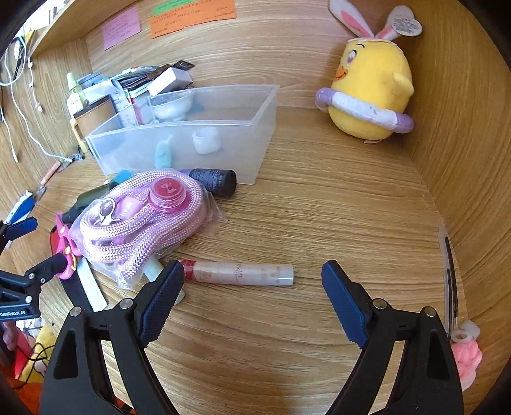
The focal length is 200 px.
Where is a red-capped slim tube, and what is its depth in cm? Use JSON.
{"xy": [238, 272], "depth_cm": 12.7}
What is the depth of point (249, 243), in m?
0.16
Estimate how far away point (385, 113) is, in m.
0.17
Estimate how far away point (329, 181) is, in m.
0.20
